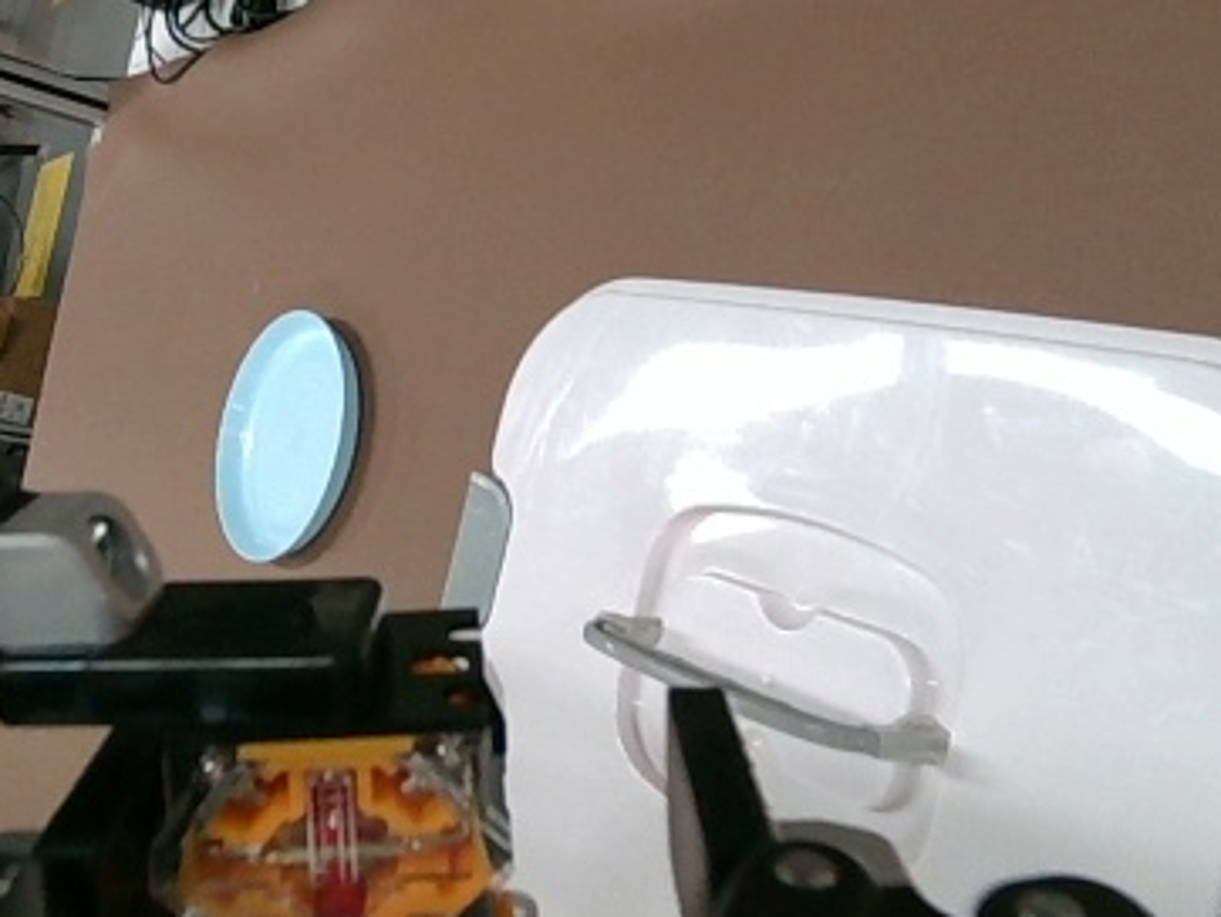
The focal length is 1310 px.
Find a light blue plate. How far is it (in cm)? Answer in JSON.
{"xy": [291, 416], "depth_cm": 97.0}
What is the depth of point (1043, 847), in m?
0.320
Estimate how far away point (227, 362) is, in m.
1.107
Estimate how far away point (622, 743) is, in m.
0.435
